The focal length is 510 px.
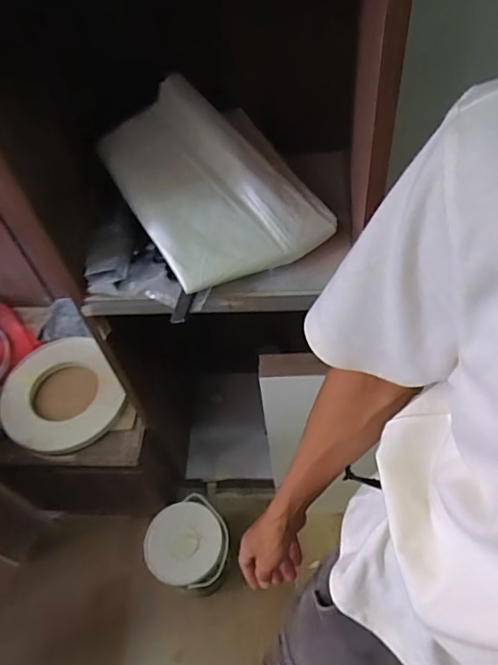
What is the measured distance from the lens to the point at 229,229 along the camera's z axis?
70.4cm

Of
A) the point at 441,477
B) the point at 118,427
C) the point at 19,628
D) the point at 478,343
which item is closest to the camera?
the point at 478,343

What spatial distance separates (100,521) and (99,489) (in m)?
0.232

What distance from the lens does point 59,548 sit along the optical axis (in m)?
1.389

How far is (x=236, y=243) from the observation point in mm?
702

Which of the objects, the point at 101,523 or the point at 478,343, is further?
the point at 101,523

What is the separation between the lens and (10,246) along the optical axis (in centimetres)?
122.9

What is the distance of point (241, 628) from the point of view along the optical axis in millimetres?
1431

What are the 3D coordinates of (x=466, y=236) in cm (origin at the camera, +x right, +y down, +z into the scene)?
(8.8, -3.9, 20.3)

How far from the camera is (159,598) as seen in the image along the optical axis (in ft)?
4.735

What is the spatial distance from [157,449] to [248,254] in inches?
33.73

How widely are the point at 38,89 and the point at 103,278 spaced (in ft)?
0.836

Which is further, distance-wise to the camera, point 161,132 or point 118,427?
point 118,427

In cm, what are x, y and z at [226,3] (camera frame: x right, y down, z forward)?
(-2.4, -34.1, 52.1)

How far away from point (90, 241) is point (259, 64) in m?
0.345

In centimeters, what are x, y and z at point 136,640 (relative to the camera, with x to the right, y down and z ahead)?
(-29.7, 81.0, 137.4)

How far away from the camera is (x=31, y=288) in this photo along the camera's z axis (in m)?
1.319

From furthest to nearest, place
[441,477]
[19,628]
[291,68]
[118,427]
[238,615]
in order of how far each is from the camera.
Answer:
[238,615]
[19,628]
[118,427]
[291,68]
[441,477]

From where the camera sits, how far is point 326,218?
739 mm

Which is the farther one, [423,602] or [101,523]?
[101,523]

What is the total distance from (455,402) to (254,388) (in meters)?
1.253

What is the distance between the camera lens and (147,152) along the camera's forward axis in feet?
2.366

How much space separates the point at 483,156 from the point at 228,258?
20.22 inches
